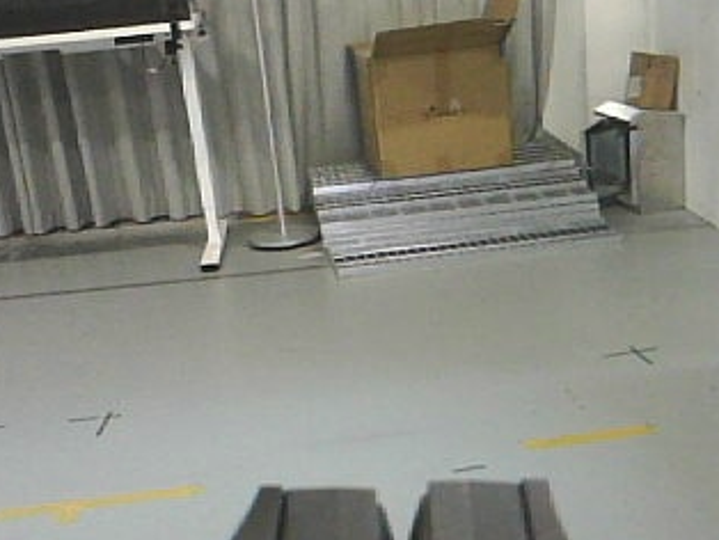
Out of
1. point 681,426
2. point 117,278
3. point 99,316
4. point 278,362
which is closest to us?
point 681,426

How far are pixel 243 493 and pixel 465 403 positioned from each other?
586mm

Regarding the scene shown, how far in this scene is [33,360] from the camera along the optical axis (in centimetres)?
313.4

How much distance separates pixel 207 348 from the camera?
3.08m

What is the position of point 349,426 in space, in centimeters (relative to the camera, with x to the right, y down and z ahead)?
(-2.1, 34.7, 249.6)

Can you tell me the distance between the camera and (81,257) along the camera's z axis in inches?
165.12

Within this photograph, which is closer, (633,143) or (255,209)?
(633,143)

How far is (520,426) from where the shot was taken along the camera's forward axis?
2408 mm

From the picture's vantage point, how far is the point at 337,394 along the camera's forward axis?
105.58 inches

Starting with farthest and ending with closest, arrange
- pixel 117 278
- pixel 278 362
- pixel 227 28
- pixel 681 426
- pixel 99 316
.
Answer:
pixel 227 28
pixel 117 278
pixel 99 316
pixel 278 362
pixel 681 426

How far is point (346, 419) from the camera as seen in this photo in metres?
2.54

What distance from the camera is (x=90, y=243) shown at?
4.38 metres

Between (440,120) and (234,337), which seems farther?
(440,120)

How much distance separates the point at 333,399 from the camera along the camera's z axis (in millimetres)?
2669

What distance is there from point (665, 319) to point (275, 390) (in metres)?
1.05

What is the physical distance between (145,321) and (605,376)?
1.43 m

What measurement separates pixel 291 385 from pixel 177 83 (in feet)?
6.39

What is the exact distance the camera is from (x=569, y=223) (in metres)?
3.84

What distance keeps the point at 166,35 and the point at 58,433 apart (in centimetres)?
154.4

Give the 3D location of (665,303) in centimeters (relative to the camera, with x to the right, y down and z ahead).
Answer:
(84.9, 9.2, 310.6)

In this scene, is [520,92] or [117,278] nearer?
[117,278]

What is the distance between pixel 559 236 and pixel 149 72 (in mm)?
1695

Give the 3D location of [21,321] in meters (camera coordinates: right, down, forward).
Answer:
(-1.028, 0.157, 3.503)
